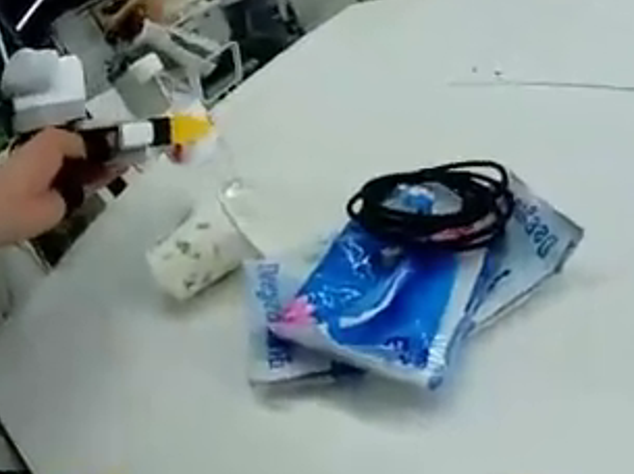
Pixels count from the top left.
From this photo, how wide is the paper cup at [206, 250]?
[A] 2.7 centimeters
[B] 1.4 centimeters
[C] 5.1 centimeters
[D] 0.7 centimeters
C

